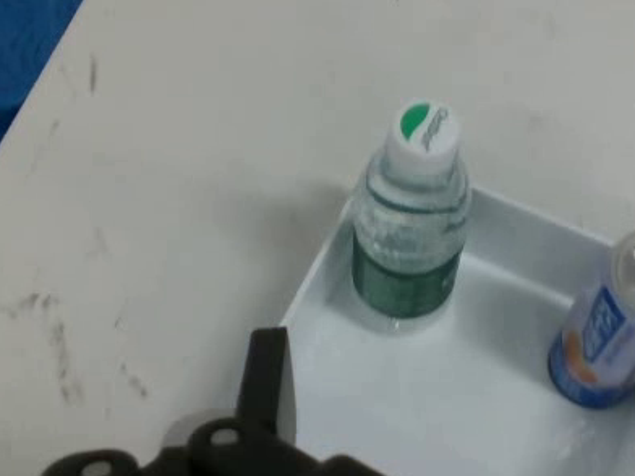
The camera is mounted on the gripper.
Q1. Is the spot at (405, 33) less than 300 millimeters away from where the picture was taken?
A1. no

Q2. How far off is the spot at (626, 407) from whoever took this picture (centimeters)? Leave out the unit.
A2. 55.6

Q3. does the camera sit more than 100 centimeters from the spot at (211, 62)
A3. no

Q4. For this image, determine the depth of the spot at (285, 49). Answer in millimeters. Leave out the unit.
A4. 688

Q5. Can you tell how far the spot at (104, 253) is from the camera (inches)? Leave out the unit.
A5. 24.1

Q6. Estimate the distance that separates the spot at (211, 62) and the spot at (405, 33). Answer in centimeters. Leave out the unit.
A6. 13.9

